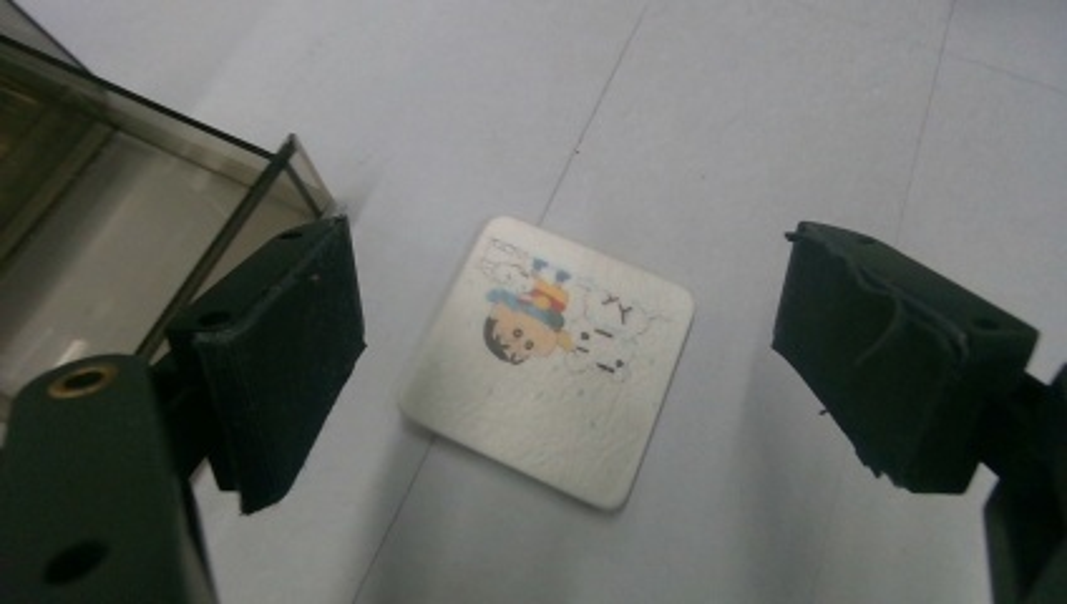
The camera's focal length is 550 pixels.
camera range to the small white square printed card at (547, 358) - 13.0 centimeters
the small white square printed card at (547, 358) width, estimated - 5.7 centimeters
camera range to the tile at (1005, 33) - 17.6 centimeters
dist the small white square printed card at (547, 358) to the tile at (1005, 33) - 18.6 centimeters
